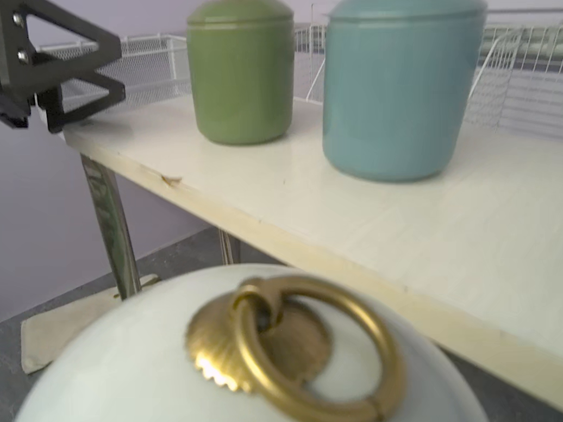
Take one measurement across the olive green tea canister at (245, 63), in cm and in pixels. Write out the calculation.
Physical span ≈ 7.1 cm
Edges: (189, 63), (293, 63)
Apparent span = 293 − 189 = 104 px
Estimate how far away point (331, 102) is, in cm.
19.9
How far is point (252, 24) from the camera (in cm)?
22.5
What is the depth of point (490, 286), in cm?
13.2
